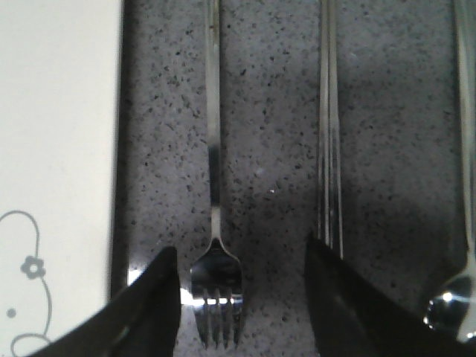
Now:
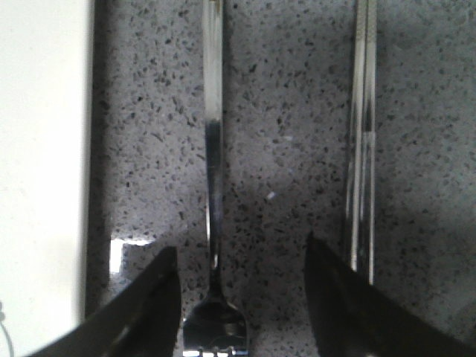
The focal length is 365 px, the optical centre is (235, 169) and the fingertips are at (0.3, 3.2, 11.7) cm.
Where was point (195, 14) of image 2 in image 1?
[198, 32]
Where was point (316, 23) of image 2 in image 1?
[290, 37]
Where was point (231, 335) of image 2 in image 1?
[230, 283]
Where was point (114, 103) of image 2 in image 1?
[136, 100]
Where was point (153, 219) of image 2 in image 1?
[166, 191]
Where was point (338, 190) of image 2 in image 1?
[312, 165]
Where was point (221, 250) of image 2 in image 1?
[220, 214]
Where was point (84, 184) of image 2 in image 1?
[112, 168]
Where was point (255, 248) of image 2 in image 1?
[248, 213]
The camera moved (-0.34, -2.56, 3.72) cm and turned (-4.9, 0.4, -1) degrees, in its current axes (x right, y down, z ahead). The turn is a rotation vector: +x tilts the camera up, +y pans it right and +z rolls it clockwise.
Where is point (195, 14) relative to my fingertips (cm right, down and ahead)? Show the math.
In image 1: (198, 32)
Lens distortion: small
Without the rotation = (198, 32) rotated by (4.9, -0.4, 1) degrees = (197, -6)
Disparity in y = -6 - 14 = -20 px
Pixels from centre = -6 - 169 = -175 px
Depth = (focal length * move down - pixels from centre * move ahead) / disparity = (365 * (-2.56) - (-175) * 3.72) / (-20) = (-934.4 - (-651)) / (-20) = -283.4 / (-20) = 14.2 cm
Right of the camera = (x - centre x) * depth / focal length = (195 - 235) * 14.2 / 365 = -1.6 cm
Down from the camera = (y - centre y) * depth / focal length = (14 - 169) * 14.2 / 365 = -6.0 cm
Offset = (right, down, depth) - fingertips = (-1.6, -6.0, 14.2) - (0.3, 3.2, 11.7) = (-1.9, -9.2, 2.5) cm
Would the fingertips close on that exact spot? no
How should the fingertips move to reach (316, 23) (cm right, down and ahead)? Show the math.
In image 1: (290, 37)
Lens distortion: small
Without the rotation = (290, 37) rotated by (4.9, -0.4, 1) degrees = (292, 2)
Disparity in x = 292 - 316 = -24 px
Pixels from centre = 292 - 235 = 57 px
Depth = (focal length * move right - pixels from centre * move ahead) / disparity = (365 * (-0.34) - 57 * 3.72) / (-24) = (-124.1 - 212.04) / (-24) = -336.14 / (-24) = 14.0 cm
Right of the camera = (x - centre x) * depth / focal length = (316 - 235) * 14.0 / 365 = 3.1 cm
Down from the camera = (y - centre y) * depth / focal length = (23 - 169) * 14.0 / 365 = -5.6 cm
Offset = (right, down, depth) - fingertips = (3.1, -5.6, 14.0) - (0.3, 3.2, 11.7) = (2.8, -8.8, 2.3) cm
Would the fingertips close on that exact spot? no
